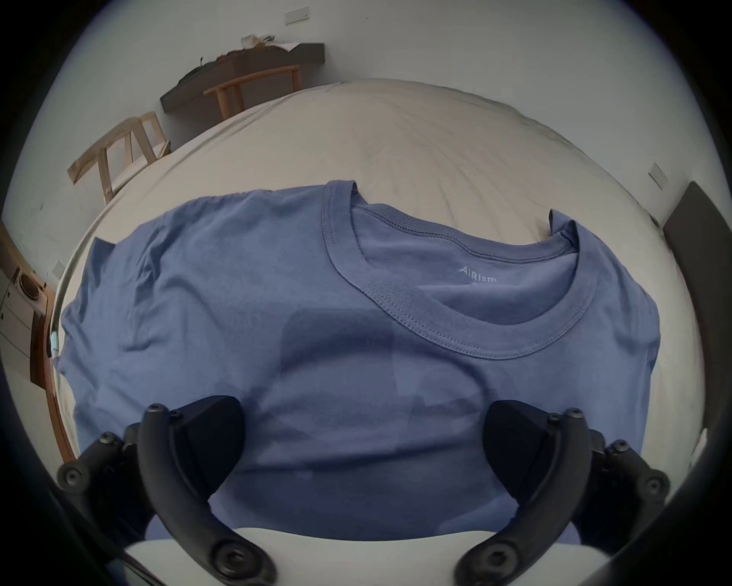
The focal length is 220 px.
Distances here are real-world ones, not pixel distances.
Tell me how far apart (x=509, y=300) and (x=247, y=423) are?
14.9 centimetres

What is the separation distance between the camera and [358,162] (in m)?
0.182

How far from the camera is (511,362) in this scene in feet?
0.303

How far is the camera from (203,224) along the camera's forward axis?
0.136 metres

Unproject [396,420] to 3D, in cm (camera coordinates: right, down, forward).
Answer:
(1.3, 5.5, 8.4)

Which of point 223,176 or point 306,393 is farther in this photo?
point 223,176

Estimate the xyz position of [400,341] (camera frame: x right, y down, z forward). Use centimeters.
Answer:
(1.6, 2.2, 9.8)

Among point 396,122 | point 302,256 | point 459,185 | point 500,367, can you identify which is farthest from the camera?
point 396,122

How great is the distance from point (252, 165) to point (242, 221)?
0.108 metres

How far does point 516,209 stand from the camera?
16.2cm

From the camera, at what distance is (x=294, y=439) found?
7.9 cm

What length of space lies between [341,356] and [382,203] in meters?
0.111

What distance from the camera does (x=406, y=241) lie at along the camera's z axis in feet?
0.420

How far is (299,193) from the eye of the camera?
5.60 inches

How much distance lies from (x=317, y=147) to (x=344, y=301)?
0.198 m

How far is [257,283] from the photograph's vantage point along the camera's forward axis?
0.112 m

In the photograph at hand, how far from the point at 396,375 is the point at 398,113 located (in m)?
0.415

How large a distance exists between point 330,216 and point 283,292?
58mm

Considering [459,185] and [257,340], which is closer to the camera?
[257,340]

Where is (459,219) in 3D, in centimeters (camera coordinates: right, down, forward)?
(6.9, -5.6, 14.6)

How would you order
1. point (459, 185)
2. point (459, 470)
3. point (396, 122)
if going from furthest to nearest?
1. point (396, 122)
2. point (459, 185)
3. point (459, 470)

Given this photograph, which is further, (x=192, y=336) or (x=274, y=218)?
(x=274, y=218)

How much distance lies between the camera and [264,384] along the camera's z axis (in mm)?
89
